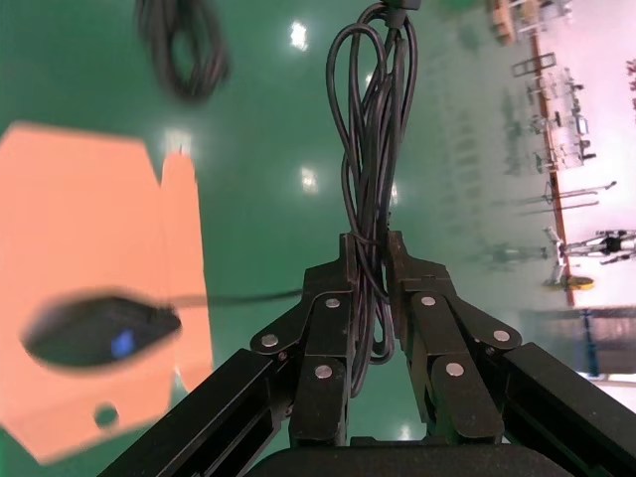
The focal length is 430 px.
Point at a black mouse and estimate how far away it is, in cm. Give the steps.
Pixel: (88, 332)
Edges: (96, 297), (105, 364)
Size in pixels = sqrt((105 - 96)^2 + (364 - 297)^2) = 68 px
True size ≈ 6.9 cm
Distance = focal length * true size / size in pixels = 430 * 6.9 / 68 = 43.6 cm
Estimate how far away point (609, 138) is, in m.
4.21
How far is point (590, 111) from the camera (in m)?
4.26
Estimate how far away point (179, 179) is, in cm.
54.7
